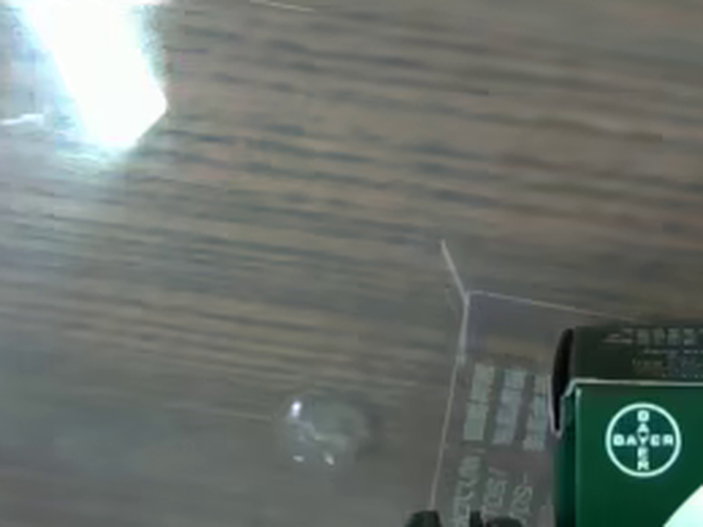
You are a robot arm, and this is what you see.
Q1. Say how far the spot at 96,503 is from the spot at 424,311.
Options: 5.9 centimeters | 11.3 centimeters
A1. 5.9 centimeters

Q2. Say how far the spot at 451,224 is from the spot at 196,137.
Options: 1.2 centimeters | 3.7 centimeters | 0.7 centimeters | 2.1 centimeters
A2. 3.7 centimeters

Q3. Say how far the spot at 381,245 is from the spot at 555,66.
Options: 3.4 centimeters | 2.1 centimeters
A3. 3.4 centimeters

Q4. Estimate depth: the spot at 96,503.
Options: 5.3 centimeters | 8.6 centimeters | 3.2 centimeters | 14.1 centimeters
A4. 14.1 centimeters

Q5. Estimate how far from the lens the spot at 424,311 is.
Options: 12.3 centimeters | 7.9 centimeters | 5.1 centimeters
A5. 12.3 centimeters

Q6. Which lies at a shorter distance from the camera: the spot at 555,66 or the spot at 28,229?
Options: the spot at 555,66 | the spot at 28,229
A6. the spot at 555,66

Q7. Checking: how far is the spot at 381,245 from my camera right now?
Options: 12.2 centimeters | 5.7 centimeters
A7. 12.2 centimeters

Q8. depth of the spot at 451,224
Options: 19.5 centimeters | 11.9 centimeters
A8. 11.9 centimeters

